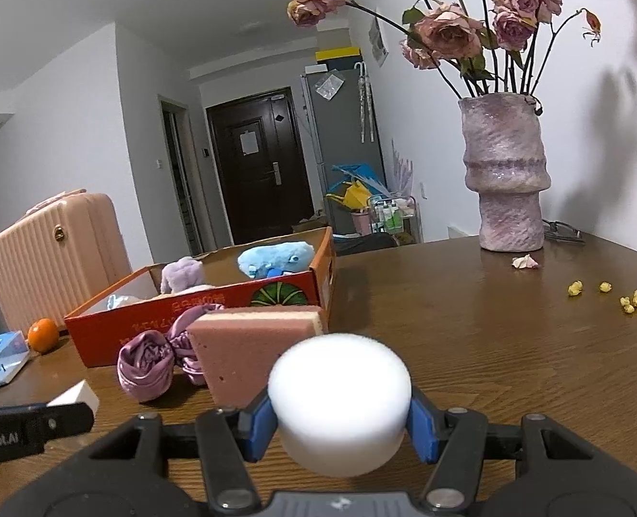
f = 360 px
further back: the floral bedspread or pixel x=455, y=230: no floral bedspread in view
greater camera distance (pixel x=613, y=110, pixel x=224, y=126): pixel x=224, y=126
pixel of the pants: not in frame
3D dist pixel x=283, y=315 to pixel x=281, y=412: 11.4 centimeters
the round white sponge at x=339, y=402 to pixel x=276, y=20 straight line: 422.9 centimeters
